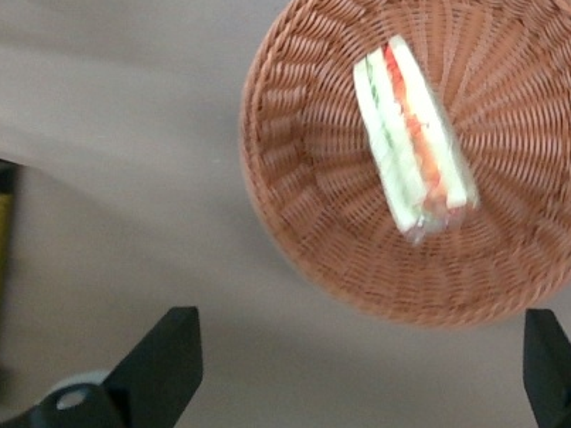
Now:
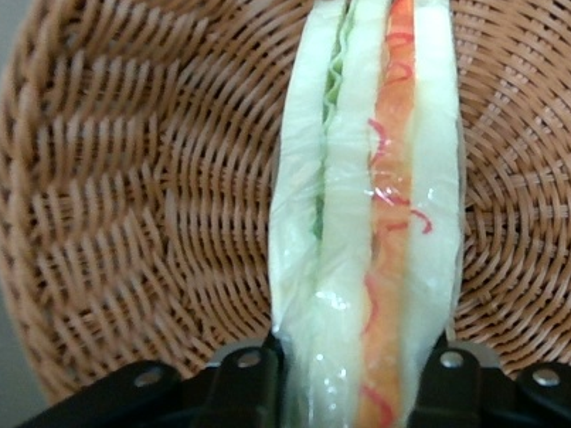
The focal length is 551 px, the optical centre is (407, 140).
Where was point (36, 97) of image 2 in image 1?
[256, 145]
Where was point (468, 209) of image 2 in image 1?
[456, 123]
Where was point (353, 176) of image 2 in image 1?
[396, 116]
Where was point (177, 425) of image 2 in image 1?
on the gripper
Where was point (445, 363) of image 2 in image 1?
on the gripper
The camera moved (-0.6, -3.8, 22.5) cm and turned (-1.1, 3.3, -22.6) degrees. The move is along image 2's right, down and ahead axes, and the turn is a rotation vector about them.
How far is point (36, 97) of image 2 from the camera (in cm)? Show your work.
Match in image 1: (256, 145)
Lens distortion: small
With the camera's turn undone = (256, 145) rotated by (1.1, -3.3, 22.6) degrees = (234, 69)
Shift in x = 234 - 36 = 198 px
Pixels from centre = 234 - 407 = -173 px
Depth = (focal length * move right - pixels from centre * move ahead) / shift = (551 * (-0.6) - (-173) * 22.5) / 198 = (-330.6 - (-3892.5)) / 198 = 3561.9 / 198 = 18.0 cm
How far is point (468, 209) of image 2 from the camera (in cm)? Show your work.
Match in image 1: (456, 123)
Lens distortion: small
With the camera's turn undone = (456, 123) rotated by (1.1, -3.3, 22.6) degrees = (430, 127)
Shift in y = 127 - 209 = -82 px
Pixels from centre = 127 - 140 = -13 px
Depth = (focal length * move down - pixels from centre * move ahead) / shift = (551 * (-3.8) - (-13) * 22.5) / (-82) = (-2093.8 - (-292.5)) / (-82) = -1801.3 / (-82) = 22.0 cm
